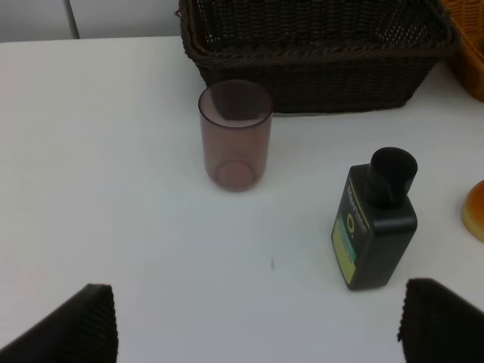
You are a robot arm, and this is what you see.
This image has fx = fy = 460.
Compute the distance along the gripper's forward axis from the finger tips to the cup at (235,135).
29 centimetres ahead.
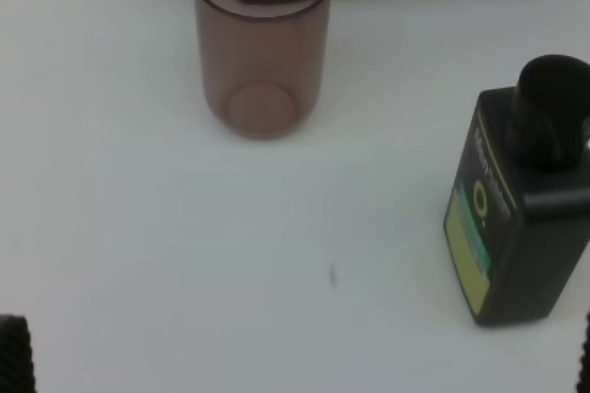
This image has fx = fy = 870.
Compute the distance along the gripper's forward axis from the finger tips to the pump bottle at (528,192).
19 centimetres ahead.
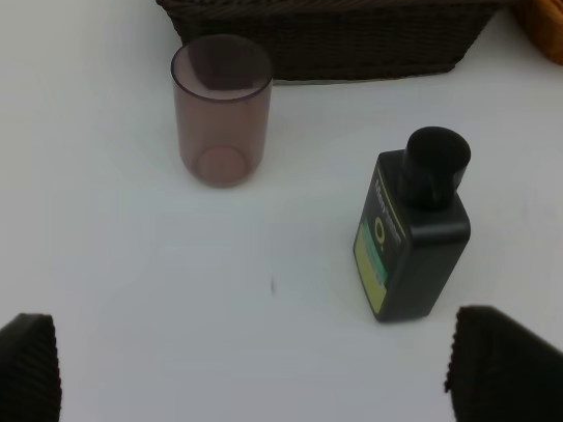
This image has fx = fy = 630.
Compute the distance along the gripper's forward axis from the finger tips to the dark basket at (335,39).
40 centimetres ahead.
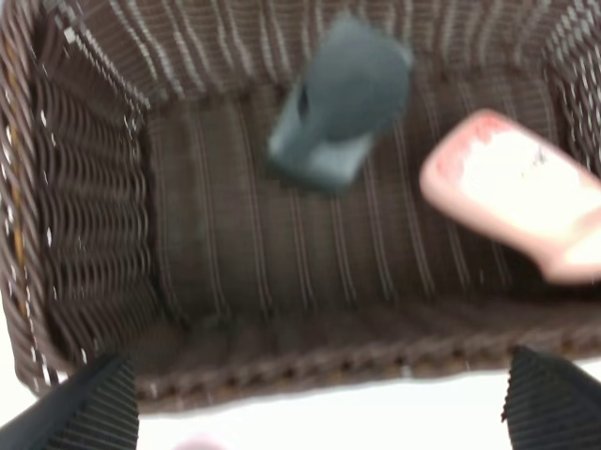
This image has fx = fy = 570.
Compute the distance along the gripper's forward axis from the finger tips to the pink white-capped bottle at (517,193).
14 centimetres ahead.
